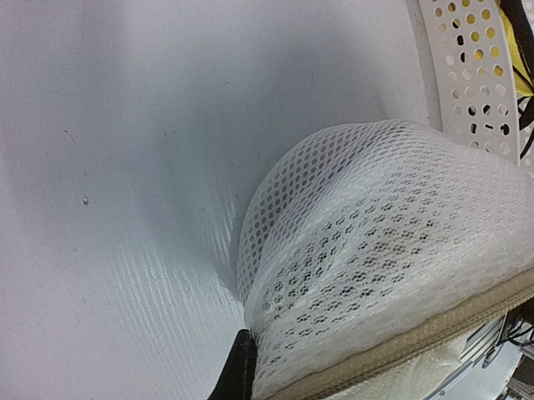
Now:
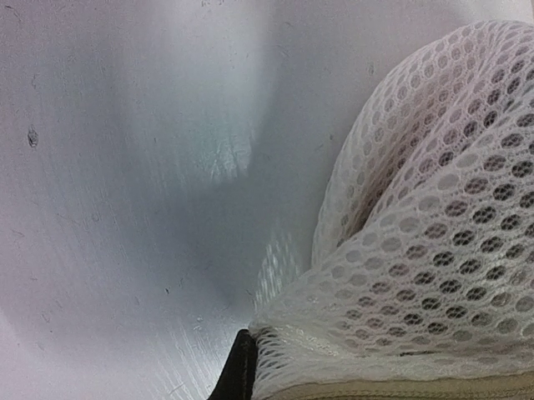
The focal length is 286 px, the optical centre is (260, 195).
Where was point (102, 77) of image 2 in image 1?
[120, 173]
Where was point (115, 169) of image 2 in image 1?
[128, 217]
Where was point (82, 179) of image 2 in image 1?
[111, 221]
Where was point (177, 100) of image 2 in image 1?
[156, 184]
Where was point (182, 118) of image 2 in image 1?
[159, 192]
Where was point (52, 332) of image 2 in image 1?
[87, 309]
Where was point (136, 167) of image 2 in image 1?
[138, 216]
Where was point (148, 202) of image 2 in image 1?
[144, 233]
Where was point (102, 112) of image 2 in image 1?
[121, 189]
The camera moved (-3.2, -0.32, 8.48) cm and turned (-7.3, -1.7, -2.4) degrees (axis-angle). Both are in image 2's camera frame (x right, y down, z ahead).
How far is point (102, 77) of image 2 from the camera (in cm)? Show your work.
In image 1: (120, 173)
Lens distortion: too large to triangulate
Estimated depth ≈ 6.5 cm
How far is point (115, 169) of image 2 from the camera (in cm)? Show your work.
In image 1: (128, 217)
Lens distortion: too large to triangulate
Estimated depth ≈ 7.3 cm
